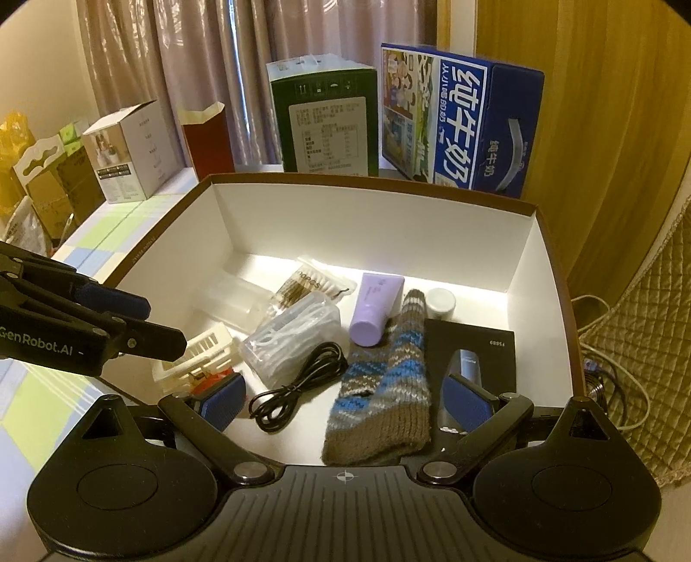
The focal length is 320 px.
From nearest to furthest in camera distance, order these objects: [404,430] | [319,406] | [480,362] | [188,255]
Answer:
1. [404,430]
2. [480,362]
3. [319,406]
4. [188,255]

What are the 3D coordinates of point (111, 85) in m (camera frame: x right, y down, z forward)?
(-1.331, -1.221, 1.175)

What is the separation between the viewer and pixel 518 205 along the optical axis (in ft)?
0.820

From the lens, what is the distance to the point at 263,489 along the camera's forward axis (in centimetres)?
5.1

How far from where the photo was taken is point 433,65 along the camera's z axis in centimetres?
31.8

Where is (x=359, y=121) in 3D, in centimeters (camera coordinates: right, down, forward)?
(1.9, -21.8, 35.5)

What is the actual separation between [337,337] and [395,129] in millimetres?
392

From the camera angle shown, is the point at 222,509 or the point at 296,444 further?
the point at 296,444

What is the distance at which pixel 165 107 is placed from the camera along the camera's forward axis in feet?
3.958

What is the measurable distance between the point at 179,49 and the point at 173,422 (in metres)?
1.653

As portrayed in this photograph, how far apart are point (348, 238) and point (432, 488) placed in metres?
0.299

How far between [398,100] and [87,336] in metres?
0.507

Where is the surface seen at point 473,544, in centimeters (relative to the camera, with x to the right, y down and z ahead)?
(2.0, 3.8, 3.6)

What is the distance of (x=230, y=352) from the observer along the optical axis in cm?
28.0

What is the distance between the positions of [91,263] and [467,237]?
568 mm

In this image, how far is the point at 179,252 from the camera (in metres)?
0.297

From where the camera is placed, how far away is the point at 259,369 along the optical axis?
0.807 feet

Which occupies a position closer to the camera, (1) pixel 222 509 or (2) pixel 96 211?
(1) pixel 222 509

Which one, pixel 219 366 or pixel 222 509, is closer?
pixel 222 509

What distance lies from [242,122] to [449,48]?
100.8cm

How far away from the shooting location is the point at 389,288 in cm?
31.8

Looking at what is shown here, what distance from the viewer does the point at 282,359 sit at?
247 mm

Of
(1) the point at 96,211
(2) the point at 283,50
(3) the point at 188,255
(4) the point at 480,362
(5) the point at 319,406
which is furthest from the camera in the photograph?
(2) the point at 283,50
